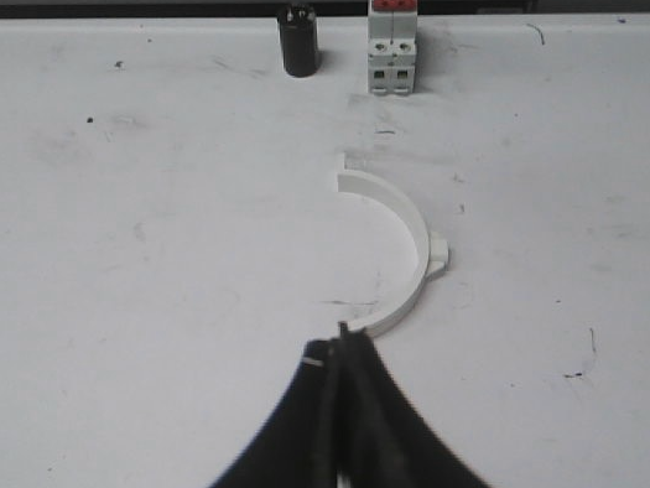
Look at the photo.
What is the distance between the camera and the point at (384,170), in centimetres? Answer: ~44.0 centimetres
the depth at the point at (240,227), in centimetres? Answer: ~42.1 centimetres
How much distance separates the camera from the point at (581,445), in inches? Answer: ~13.1 inches
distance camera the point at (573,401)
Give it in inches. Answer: ~13.6 inches
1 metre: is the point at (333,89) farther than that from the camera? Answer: no
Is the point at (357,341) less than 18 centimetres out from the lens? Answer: yes
